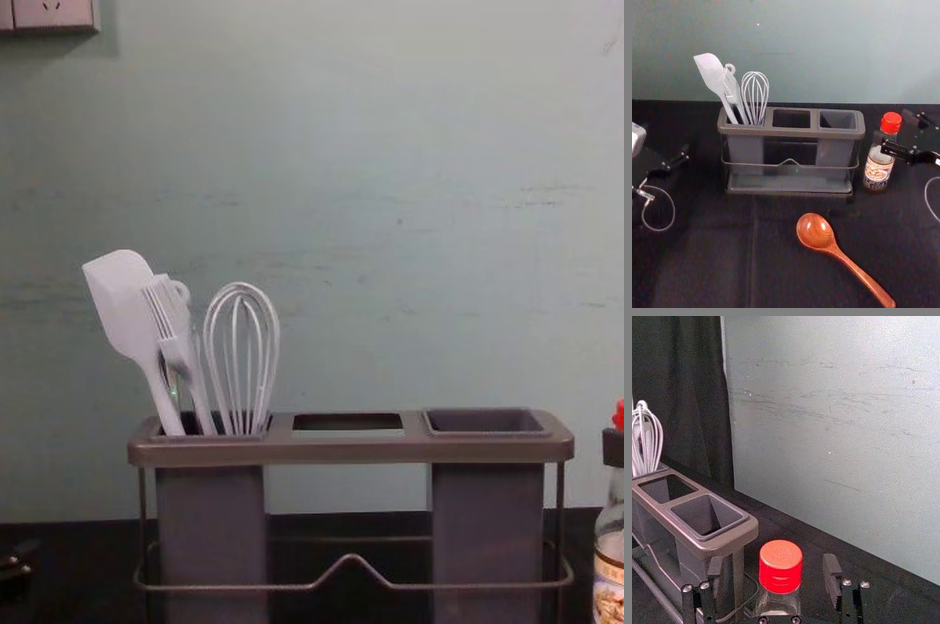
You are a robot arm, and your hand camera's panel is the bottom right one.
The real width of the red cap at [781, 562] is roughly 2.9 centimeters.
